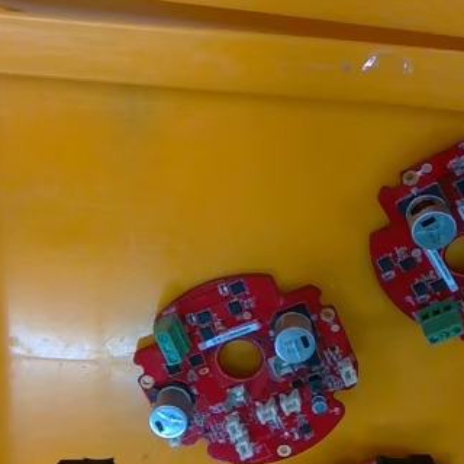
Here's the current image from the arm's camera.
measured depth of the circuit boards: 25 centimetres
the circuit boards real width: 9 centimetres
